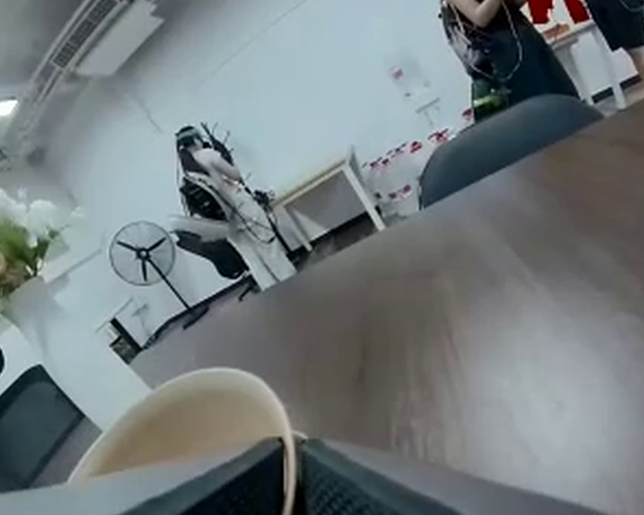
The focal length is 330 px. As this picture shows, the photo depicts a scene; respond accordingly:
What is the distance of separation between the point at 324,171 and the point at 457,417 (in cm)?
224.7

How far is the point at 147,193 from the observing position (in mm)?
3498

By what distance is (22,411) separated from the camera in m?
0.572

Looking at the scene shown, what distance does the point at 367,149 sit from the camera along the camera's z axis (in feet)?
9.693

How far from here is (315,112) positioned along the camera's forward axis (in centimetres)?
291.7

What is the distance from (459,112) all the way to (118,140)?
3.558m

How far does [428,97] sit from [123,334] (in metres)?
3.661

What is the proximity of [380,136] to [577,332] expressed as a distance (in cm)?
298.5

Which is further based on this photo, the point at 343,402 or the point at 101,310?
the point at 101,310

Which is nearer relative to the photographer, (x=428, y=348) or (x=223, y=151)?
(x=428, y=348)

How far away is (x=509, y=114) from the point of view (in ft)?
1.963

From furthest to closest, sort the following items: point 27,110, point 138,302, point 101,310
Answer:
point 138,302, point 101,310, point 27,110

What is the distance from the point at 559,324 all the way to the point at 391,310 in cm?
14.0

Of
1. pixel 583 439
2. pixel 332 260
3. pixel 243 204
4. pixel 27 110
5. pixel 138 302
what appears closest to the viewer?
pixel 583 439

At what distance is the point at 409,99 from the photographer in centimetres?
272.3

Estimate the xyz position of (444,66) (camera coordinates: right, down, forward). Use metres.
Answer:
(1.060, -1.640, 2.565)

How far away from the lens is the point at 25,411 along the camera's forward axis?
576 mm

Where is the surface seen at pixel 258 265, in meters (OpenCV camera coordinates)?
(-0.464, 0.056, 2.381)

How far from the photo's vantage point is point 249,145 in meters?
3.130

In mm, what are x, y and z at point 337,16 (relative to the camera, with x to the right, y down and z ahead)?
(160, -2116, 2556)

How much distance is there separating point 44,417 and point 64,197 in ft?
13.567

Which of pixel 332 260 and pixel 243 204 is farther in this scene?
pixel 243 204

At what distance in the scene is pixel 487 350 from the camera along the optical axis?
0.619 feet
